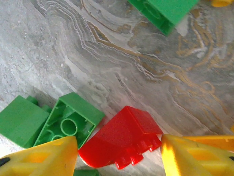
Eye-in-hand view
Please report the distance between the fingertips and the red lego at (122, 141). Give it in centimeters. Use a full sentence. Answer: The distance separating the red lego at (122, 141) from the fingertips is 1.0 cm.
